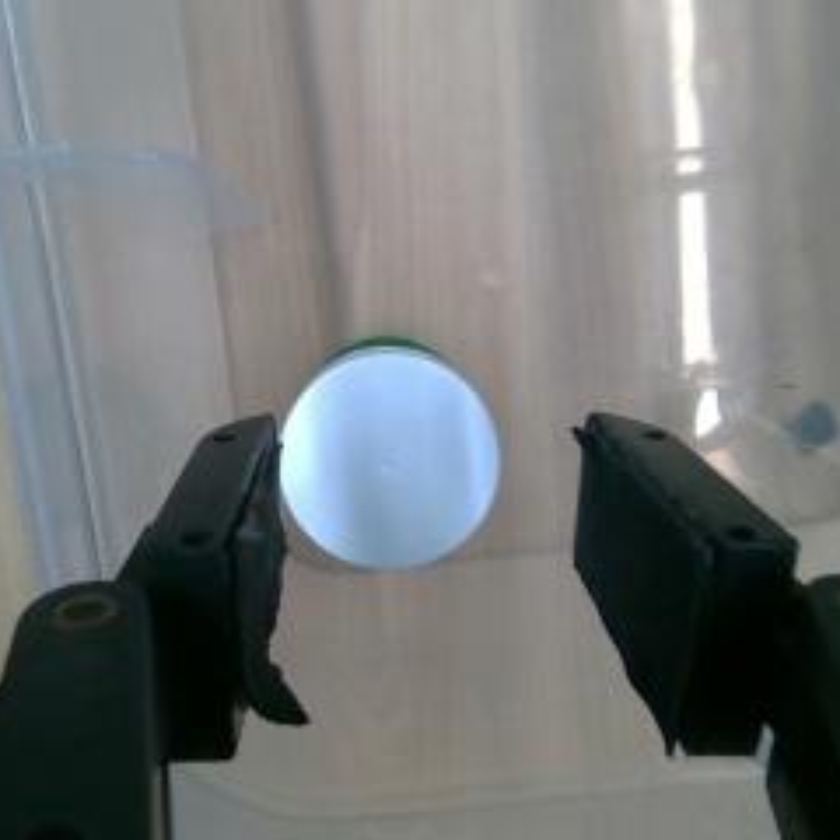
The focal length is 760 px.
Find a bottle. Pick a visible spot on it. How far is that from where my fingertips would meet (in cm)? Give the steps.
Where the fingertips would meet: at (426, 464), depth ≈ 11.2 cm
Bottle: at (390, 460), depth ≈ 13.5 cm
Ahead = object depth - fingertip depth = 13.5 - 11.2 = 2.3 cm
Right of the fingertips ≈ -0.4 cm
Down from the fingertips ≈ 0.1 cm
Straight-line distance = √(ahead² + right² + down²) = √(2.3² + (-0.4)² + 0.1²) = 2.3 cm
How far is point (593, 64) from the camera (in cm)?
18.0
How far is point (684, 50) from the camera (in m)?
0.179
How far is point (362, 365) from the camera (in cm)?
13.5
